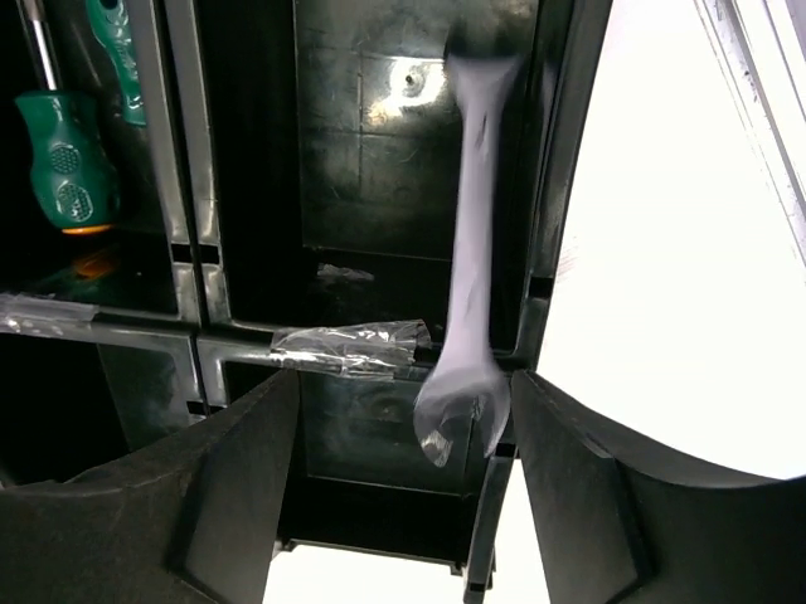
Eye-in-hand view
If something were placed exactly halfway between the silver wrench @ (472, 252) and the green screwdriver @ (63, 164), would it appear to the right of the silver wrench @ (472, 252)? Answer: No
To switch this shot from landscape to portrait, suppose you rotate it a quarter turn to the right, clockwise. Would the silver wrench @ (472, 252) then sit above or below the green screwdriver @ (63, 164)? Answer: Below
